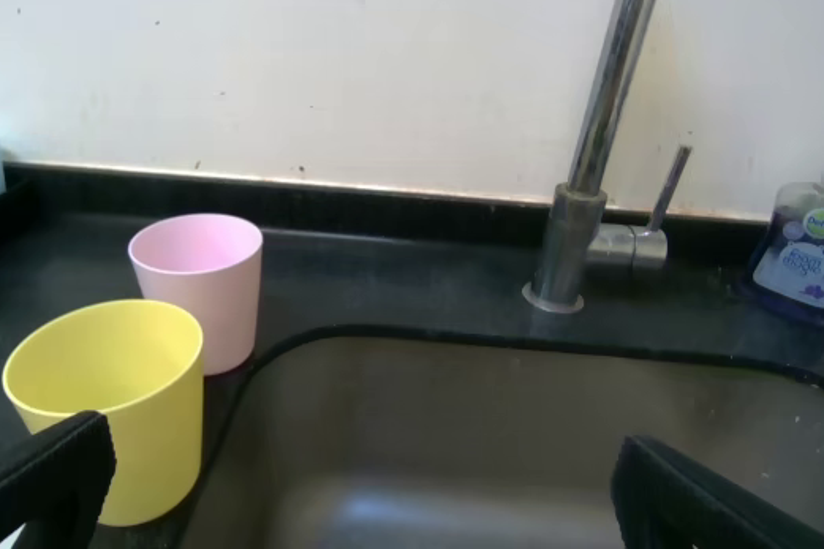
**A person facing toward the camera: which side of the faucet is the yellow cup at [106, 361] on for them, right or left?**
right

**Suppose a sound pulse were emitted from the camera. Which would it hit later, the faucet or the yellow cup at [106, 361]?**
the faucet

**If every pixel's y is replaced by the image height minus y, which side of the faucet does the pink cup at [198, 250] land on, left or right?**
left

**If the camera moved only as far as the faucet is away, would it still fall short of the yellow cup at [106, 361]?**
no

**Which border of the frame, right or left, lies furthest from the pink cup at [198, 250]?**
right

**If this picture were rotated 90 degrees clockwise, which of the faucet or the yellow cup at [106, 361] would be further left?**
the yellow cup

